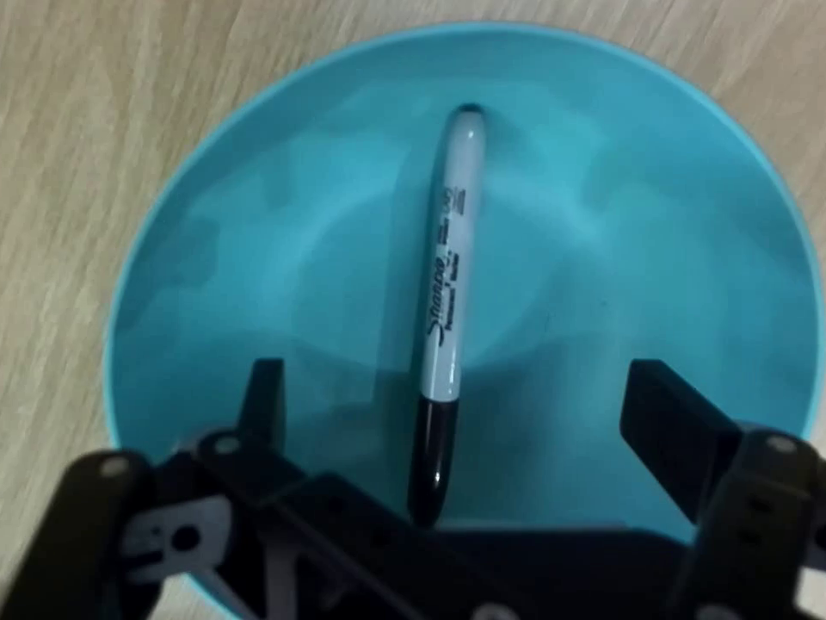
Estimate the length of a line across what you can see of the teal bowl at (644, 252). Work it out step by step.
Real span ≈ 15.9 cm
Opposite edges: (157, 200), (824, 351)
Span in the image = √((824 − 157)² + (351 − 200)²) = 684 px
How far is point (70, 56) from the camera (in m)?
0.189
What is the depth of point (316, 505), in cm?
9.2
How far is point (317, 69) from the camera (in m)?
0.127
